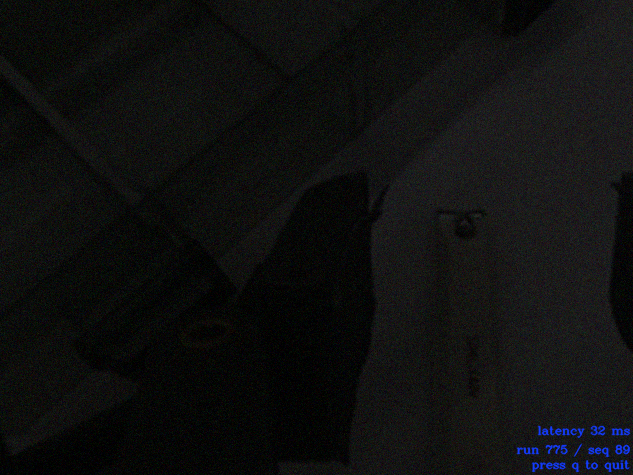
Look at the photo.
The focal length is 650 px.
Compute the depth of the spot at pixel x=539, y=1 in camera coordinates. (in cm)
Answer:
15.3cm
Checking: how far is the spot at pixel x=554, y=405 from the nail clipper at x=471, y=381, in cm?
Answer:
2.4cm
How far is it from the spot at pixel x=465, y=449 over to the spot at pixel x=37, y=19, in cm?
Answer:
13.2cm
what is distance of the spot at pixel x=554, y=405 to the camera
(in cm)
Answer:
13.0cm
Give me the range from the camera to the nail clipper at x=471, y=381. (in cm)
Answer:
12.1cm
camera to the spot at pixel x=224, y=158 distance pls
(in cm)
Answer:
11.6cm
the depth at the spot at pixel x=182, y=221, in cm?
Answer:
11.8cm
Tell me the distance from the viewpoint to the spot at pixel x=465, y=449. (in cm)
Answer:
11.9cm
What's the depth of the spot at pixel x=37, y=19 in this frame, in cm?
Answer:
15.6cm
